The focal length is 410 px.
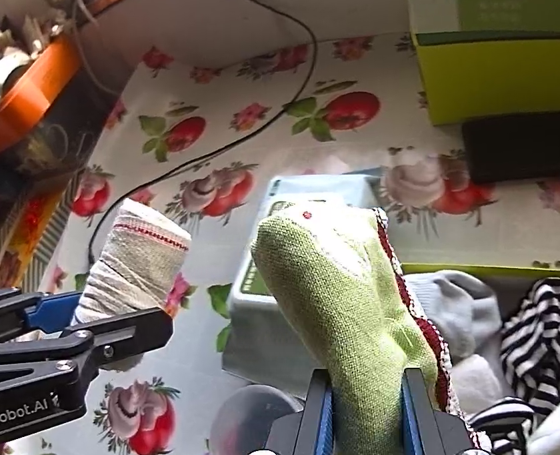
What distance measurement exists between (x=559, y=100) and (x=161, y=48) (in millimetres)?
583

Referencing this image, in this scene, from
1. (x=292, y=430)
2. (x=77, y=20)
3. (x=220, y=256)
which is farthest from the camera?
(x=77, y=20)

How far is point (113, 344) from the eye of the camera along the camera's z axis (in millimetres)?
156

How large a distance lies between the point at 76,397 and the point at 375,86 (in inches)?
17.57

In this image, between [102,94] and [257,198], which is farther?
[102,94]

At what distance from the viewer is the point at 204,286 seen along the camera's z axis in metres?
0.394

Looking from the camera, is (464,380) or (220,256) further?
(220,256)

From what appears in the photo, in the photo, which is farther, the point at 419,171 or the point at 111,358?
the point at 419,171

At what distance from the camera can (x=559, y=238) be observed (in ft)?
0.866

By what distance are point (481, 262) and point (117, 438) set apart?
373 mm

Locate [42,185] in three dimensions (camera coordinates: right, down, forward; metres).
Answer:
(-0.487, -0.096, 0.731)

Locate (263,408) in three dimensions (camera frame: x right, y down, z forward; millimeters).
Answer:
(-13, 111, 237)

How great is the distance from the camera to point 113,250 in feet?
0.612

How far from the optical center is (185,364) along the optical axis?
35.4 centimetres

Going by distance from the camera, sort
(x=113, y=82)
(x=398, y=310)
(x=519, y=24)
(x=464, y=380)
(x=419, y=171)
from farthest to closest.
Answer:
1. (x=113, y=82)
2. (x=419, y=171)
3. (x=519, y=24)
4. (x=464, y=380)
5. (x=398, y=310)

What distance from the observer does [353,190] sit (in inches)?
11.82

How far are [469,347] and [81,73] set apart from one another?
746mm

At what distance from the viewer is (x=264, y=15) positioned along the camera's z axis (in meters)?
0.532

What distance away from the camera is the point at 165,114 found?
2.001 ft

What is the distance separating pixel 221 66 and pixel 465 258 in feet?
1.668

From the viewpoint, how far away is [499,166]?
1.034ft

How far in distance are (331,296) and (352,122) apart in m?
0.353

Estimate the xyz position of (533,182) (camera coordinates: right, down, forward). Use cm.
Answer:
(21.3, -4.5, 30.2)
